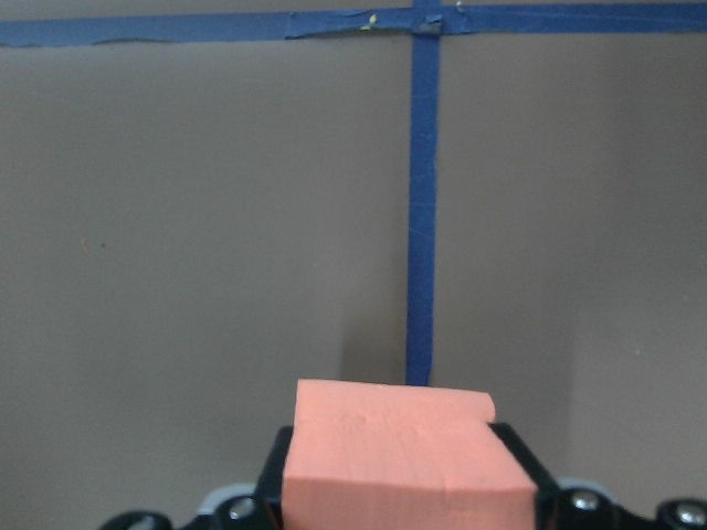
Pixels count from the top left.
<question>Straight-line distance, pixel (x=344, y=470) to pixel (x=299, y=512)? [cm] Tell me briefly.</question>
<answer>approx 1.4 cm</answer>
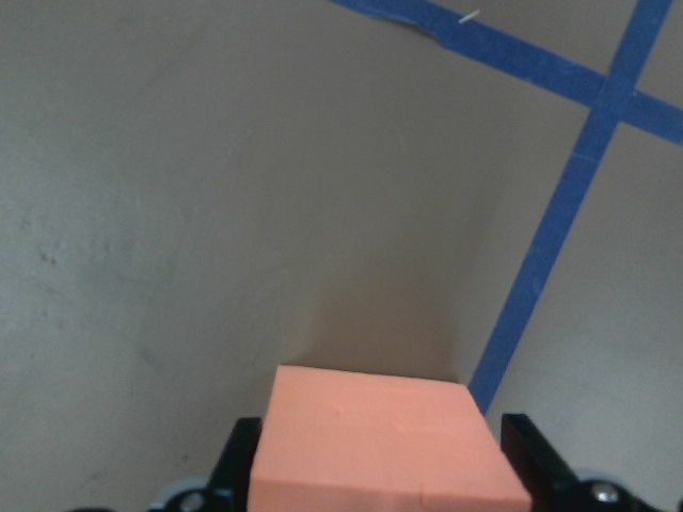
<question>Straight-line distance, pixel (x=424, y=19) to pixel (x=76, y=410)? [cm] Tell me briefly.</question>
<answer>approx 16.6 cm</answer>
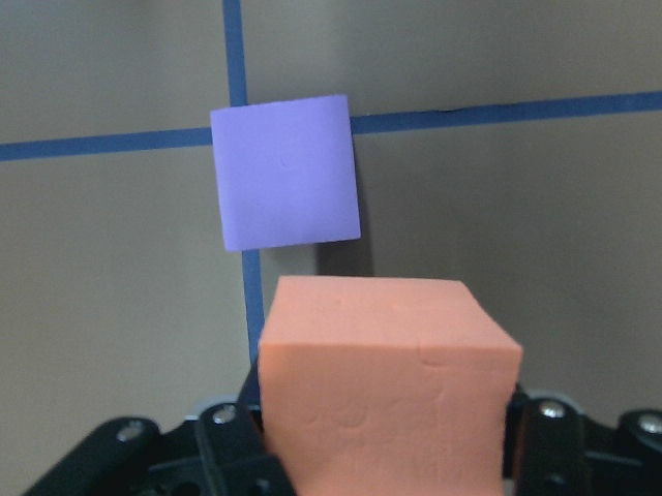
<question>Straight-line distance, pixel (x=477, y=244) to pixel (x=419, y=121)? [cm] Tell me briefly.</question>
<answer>approx 7.2 cm</answer>
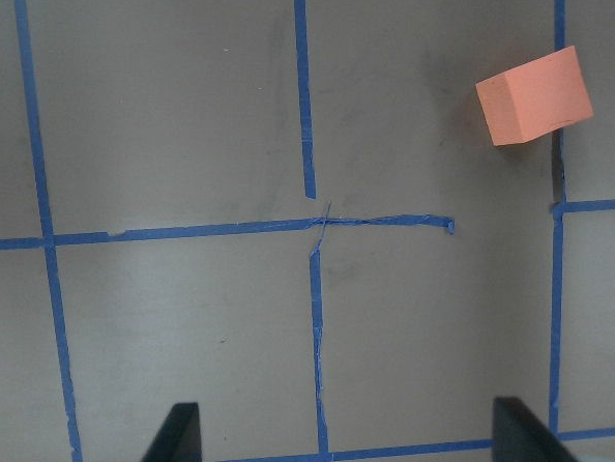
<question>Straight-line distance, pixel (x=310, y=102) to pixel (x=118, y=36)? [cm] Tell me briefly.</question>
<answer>approx 17.9 cm</answer>
